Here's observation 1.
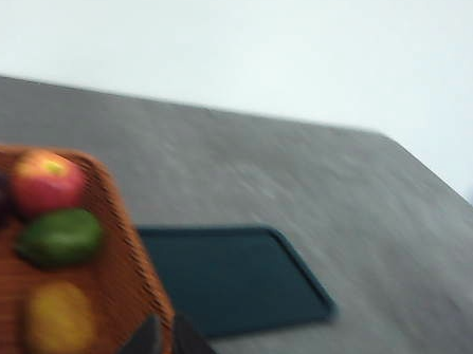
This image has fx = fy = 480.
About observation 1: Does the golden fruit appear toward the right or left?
left
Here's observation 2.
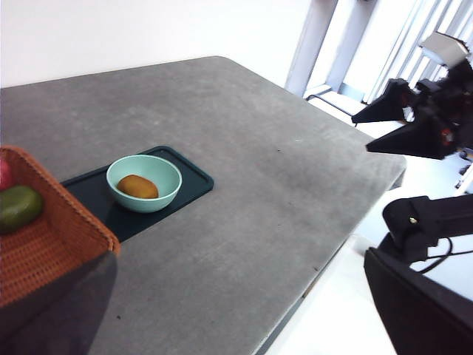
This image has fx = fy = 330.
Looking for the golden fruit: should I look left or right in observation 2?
left
